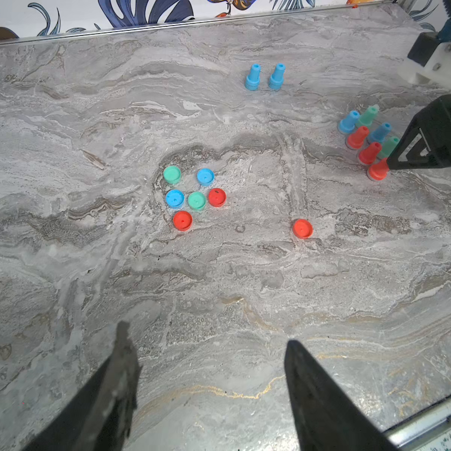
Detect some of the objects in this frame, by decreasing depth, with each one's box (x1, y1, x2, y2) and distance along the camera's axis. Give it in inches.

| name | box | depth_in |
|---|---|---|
| blue round cap | [269, 63, 285, 90] | 18.7 |
| blue round cap | [245, 64, 261, 91] | 18.6 |
| blue round cap | [338, 110, 360, 134] | 17.3 |
| green round cap | [357, 104, 379, 127] | 17.2 |
| red round cap | [347, 126, 369, 150] | 16.7 |
| blue round cap | [367, 123, 392, 144] | 16.7 |
| green round cap | [377, 136, 400, 159] | 15.8 |
| red round cap | [367, 158, 389, 181] | 15.8 |
| blue round cap | [197, 168, 215, 186] | 15.2 |
| green round cap | [163, 165, 181, 185] | 15.1 |
| red round cap | [208, 188, 226, 207] | 14.7 |
| green round cap | [188, 192, 207, 211] | 14.4 |
| blue round cap | [166, 189, 185, 209] | 14.4 |
| red round cap | [293, 219, 313, 239] | 14.3 |
| red round cap | [173, 210, 193, 231] | 13.8 |

